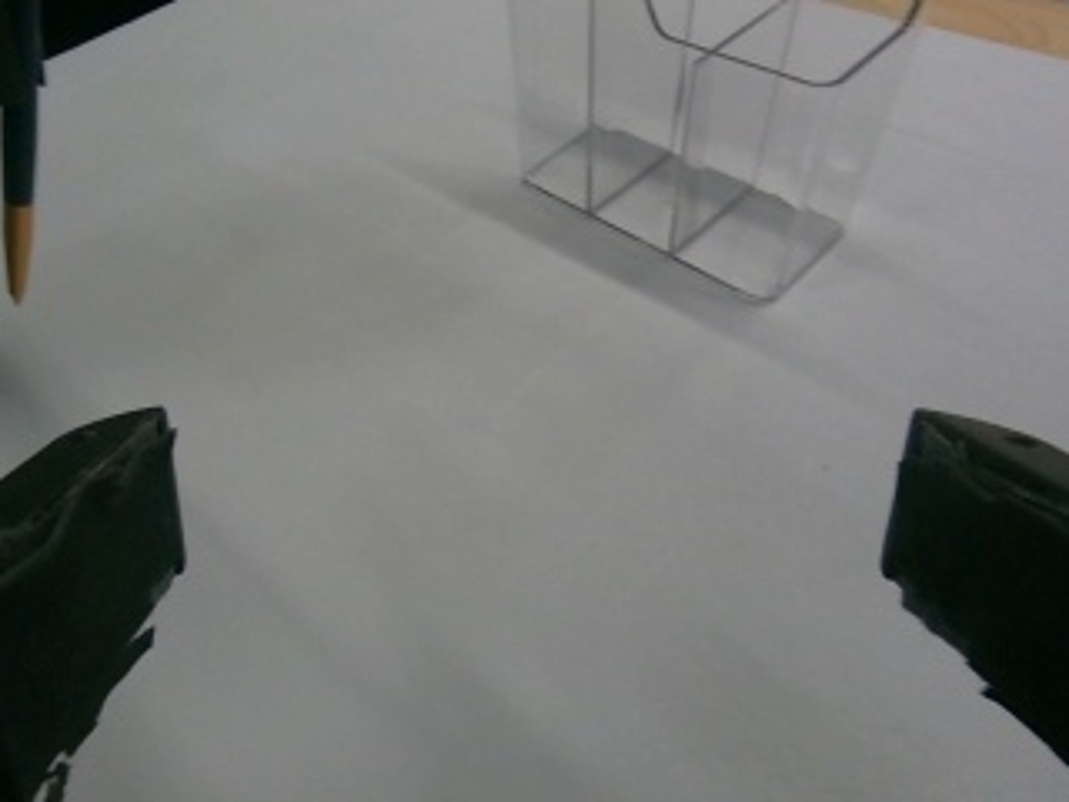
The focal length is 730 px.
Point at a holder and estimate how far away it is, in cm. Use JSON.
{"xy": [703, 105], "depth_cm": 22.9}
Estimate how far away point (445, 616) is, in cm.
20.9
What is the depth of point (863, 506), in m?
0.21
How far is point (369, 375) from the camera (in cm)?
26.8
